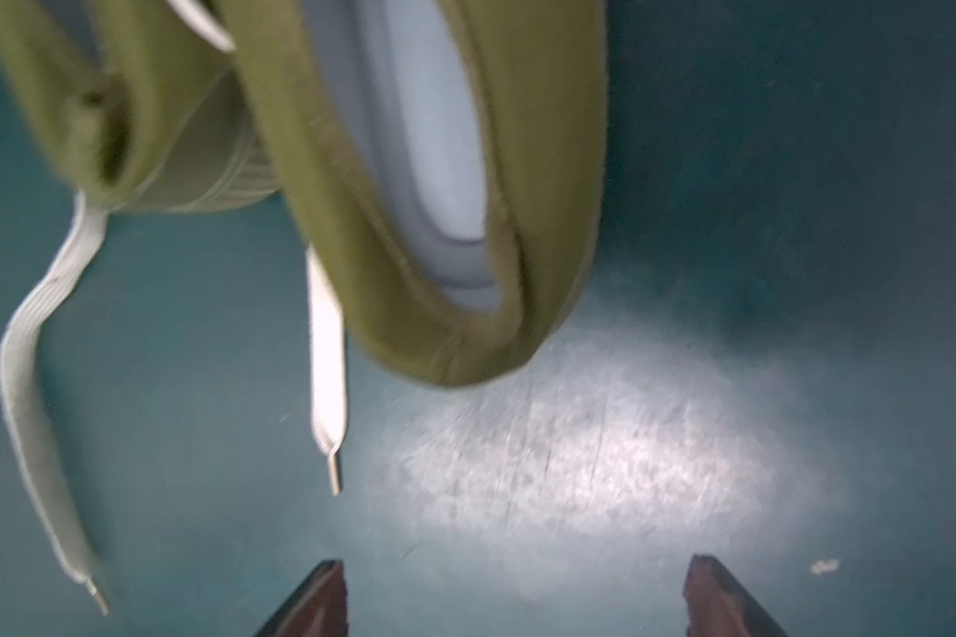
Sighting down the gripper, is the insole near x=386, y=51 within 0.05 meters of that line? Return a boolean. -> False
